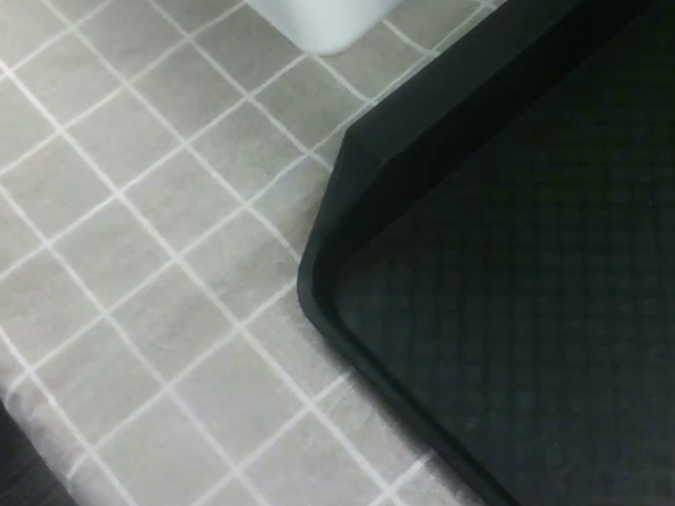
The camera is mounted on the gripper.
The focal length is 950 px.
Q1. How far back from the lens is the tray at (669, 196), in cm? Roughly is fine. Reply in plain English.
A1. The tray at (669, 196) appears at a camera distance of 41 cm.

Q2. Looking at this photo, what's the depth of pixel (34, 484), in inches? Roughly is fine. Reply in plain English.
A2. The distance from the camera to pixel (34, 484) is 48 in.

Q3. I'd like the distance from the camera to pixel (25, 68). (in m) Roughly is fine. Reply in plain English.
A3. In camera coordinates, pixel (25, 68) has a depth of 0.50 m.

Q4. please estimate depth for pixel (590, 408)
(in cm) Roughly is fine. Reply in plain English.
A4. The distance between the lens and pixel (590, 408) is 38 cm.

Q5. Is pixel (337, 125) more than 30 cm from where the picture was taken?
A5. yes

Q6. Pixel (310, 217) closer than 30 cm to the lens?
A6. no

